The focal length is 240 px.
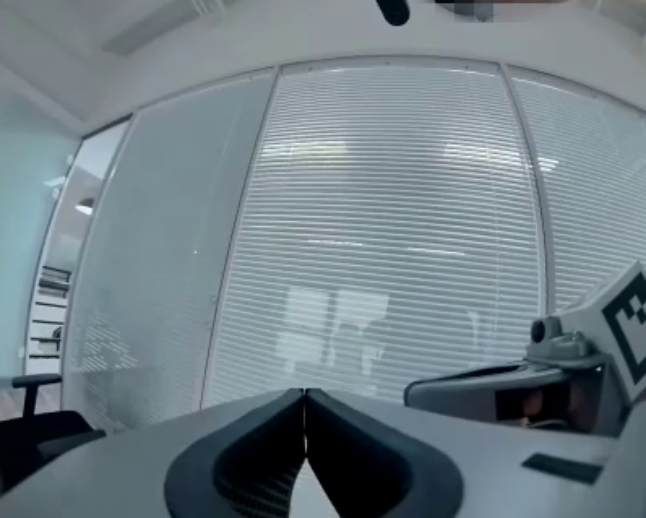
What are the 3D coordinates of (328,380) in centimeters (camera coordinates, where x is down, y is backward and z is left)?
(37.0, -69.7, -2.2)

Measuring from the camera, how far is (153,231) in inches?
39.88

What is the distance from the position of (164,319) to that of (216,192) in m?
0.585

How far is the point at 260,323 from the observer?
789 mm

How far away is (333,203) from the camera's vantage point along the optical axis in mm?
851

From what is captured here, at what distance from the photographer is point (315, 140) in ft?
3.089

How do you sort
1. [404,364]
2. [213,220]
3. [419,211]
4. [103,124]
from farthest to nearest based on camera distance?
1. [103,124]
2. [213,220]
3. [419,211]
4. [404,364]

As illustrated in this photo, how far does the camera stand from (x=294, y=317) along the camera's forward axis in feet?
2.532

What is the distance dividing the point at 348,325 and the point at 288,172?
0.611 metres

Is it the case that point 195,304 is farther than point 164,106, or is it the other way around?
point 164,106

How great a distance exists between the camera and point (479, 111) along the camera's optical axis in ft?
2.727

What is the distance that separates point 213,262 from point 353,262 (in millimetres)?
532

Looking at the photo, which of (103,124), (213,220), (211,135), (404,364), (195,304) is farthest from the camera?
(103,124)

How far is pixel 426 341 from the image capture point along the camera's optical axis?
67.3 cm

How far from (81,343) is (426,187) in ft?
6.017

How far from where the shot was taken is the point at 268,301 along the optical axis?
0.805 metres

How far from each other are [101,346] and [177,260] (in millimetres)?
669

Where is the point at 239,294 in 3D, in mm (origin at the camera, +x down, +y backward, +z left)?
(127, -834, 297)

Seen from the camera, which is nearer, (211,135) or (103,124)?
(211,135)

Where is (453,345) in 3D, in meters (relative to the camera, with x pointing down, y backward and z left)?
(0.245, -0.654, -0.383)

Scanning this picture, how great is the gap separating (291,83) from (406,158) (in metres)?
0.718

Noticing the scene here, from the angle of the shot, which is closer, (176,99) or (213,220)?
(213,220)

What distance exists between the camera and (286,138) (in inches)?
38.45
